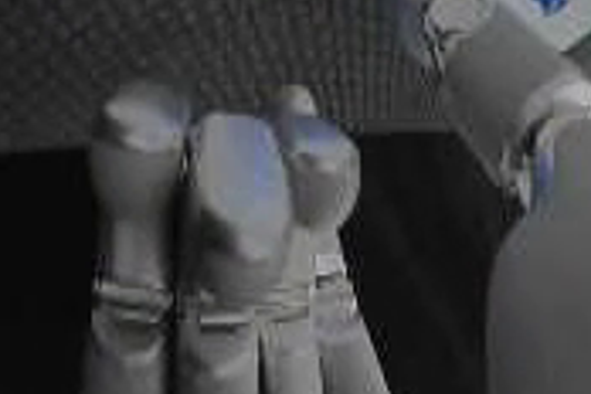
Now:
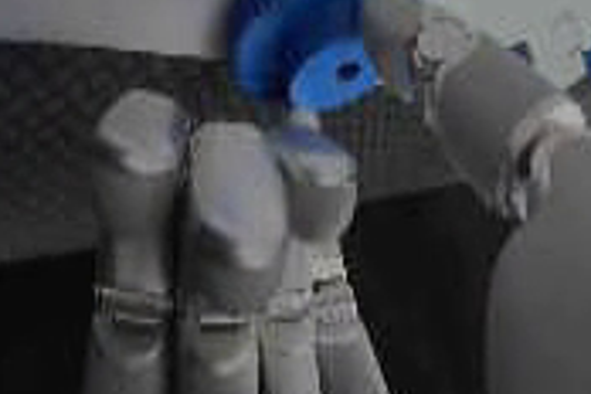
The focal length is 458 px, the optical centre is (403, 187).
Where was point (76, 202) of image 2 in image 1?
[109, 79]
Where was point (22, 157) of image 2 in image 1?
[60, 15]
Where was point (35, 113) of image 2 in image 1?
out of view
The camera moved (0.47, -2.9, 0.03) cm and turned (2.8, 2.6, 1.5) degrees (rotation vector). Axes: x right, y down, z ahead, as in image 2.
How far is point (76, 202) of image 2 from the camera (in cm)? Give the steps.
Match in image 1: (109, 79)
Lens distortion: too large to triangulate
Depth: about 15.7 cm
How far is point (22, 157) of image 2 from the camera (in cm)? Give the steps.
Match in image 1: (60, 15)
Lens distortion: too large to triangulate
Depth: about 11.9 cm
